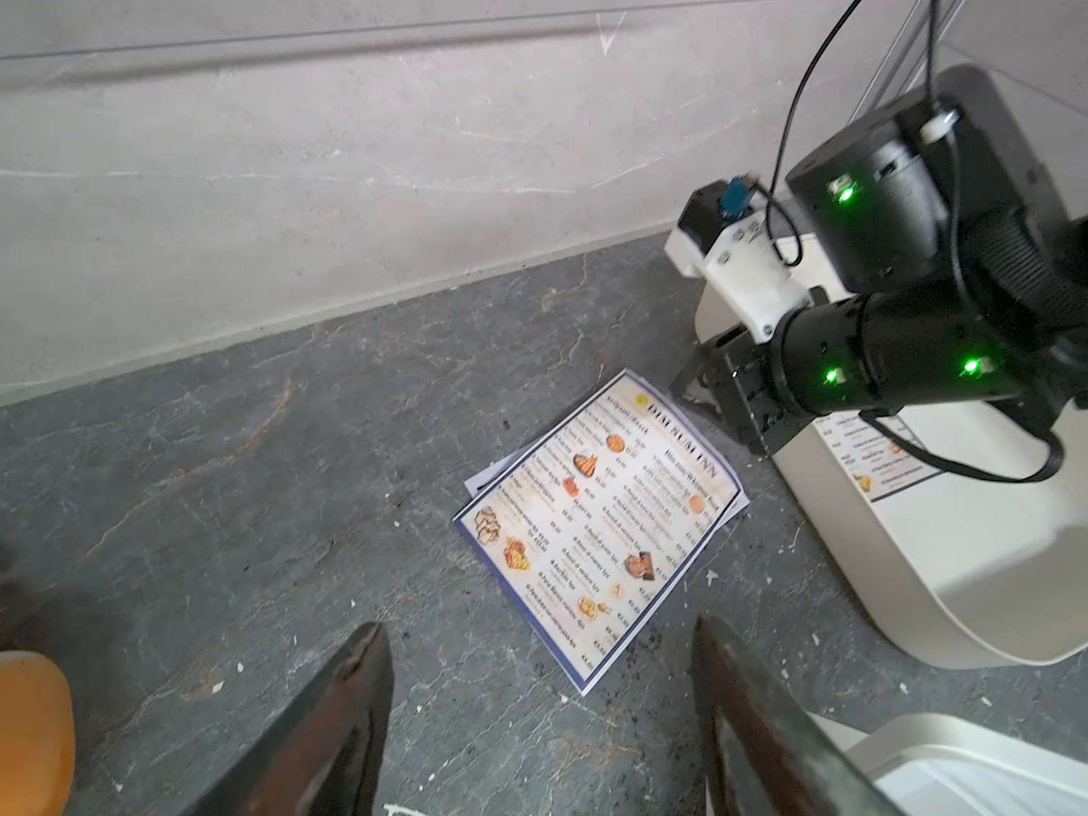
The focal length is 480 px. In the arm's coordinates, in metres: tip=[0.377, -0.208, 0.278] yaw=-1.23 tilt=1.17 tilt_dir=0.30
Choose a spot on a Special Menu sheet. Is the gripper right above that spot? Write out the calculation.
Special Menu sheet: at (596, 519)
Going straight down, the gripper lands at: (501, 757)
Error right in the image ≈ 0.068 m
Error up in the image ≈ 0.145 m
Image right, in the arm's axes = (cos(yaw), sin(yaw)) = (cos(-1.23), sin(-1.23)) = (0.334, -0.942)
Image up, in the arm's axes = (-sin(yaw), cos(yaw)) = (0.942, 0.334)
Move = error right * image right + error up * image up = 0.068 * (0.334, -0.942) + 0.145 * (0.942, 0.334) = (0.159, -0.016) m
Target = tip + move = (0.377, -0.208) + (0.159, -0.016) = (0.536, -0.224) m
Length of the move = sqrt(0.159^2 + (-0.016)^2) = 0.160 m
Lined up (within 0.02 m)? 0.160 >= 0.02, so no
